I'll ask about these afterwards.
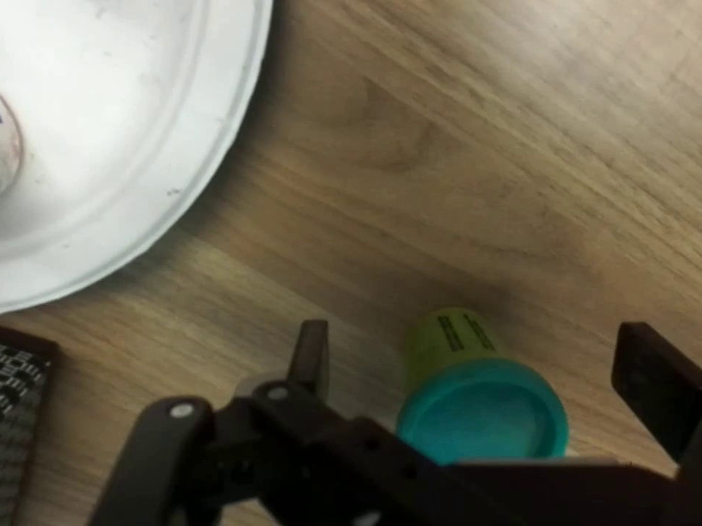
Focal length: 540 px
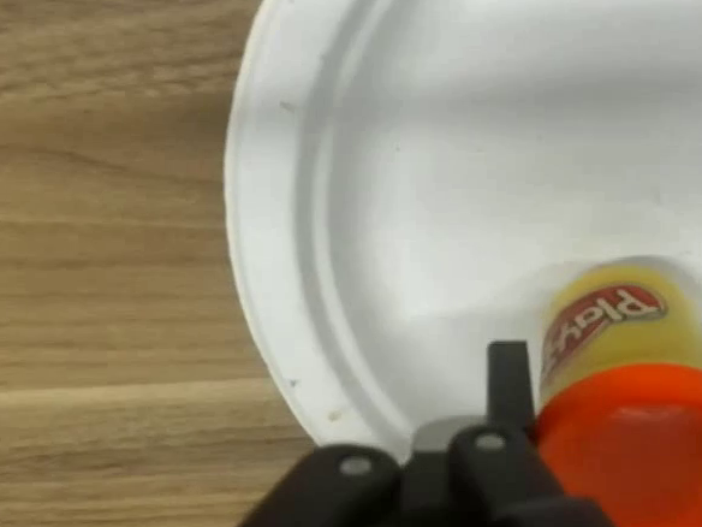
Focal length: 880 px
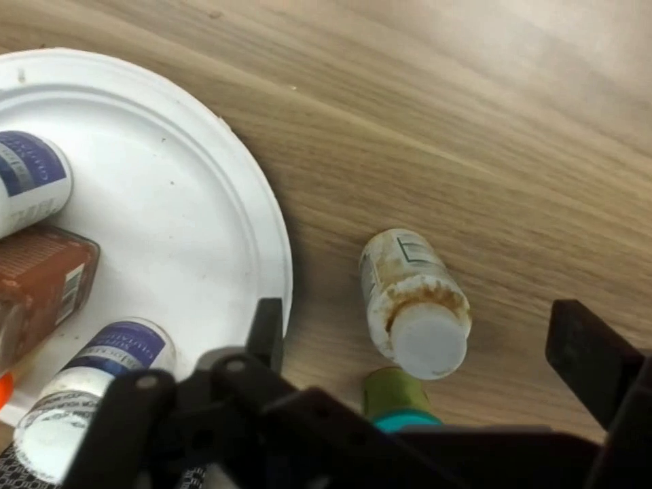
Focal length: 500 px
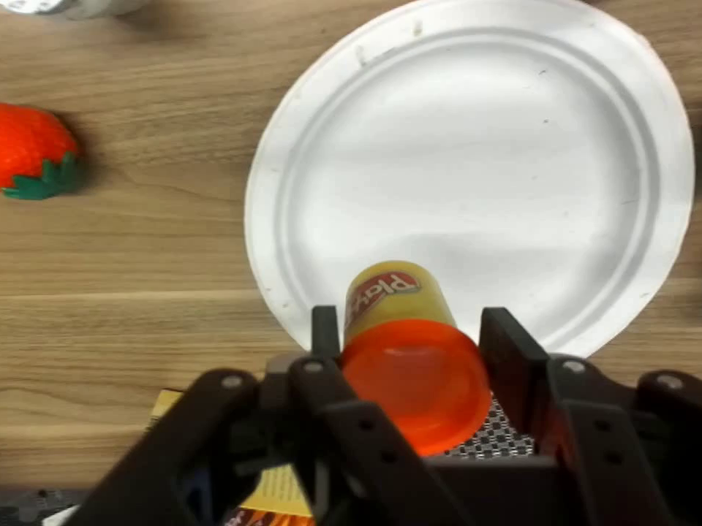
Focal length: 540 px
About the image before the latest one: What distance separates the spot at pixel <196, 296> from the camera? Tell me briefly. Roughly 27.8 cm from the viewpoint.
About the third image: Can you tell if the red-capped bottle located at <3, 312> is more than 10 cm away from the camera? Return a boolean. true
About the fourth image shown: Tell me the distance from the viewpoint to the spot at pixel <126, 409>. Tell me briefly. Looks like 35.4 cm.
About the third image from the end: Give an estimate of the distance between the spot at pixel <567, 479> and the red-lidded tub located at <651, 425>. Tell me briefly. About 1.8 cm, straight-line.
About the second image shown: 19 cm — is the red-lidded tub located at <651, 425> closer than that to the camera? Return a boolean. true
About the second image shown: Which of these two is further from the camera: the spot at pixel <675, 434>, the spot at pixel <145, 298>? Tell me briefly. The spot at pixel <145, 298>, by depth.
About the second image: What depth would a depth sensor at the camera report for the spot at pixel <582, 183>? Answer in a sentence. The camera is 20.2 cm from the spot at pixel <582, 183>.
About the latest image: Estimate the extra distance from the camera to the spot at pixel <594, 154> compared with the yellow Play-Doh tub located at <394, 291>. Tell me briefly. Estimated 8.8 cm.
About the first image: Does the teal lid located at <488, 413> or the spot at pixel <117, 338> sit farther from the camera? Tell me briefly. Farther: the spot at pixel <117, 338>
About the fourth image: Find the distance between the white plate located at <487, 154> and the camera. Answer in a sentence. The depth is 27.5 cm.
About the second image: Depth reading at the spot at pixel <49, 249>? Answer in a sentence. It's about 23.0 cm away.
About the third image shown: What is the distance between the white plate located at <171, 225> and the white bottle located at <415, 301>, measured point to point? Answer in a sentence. I'd say 14.3 cm.
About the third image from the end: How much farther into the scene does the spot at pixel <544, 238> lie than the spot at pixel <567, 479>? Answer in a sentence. My estimate is 5.3 cm.
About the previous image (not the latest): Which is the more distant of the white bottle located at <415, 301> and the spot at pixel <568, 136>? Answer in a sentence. That would be the spot at pixel <568, 136>.
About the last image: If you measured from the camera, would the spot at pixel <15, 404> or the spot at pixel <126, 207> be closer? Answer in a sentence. It's the spot at pixel <126, 207>.
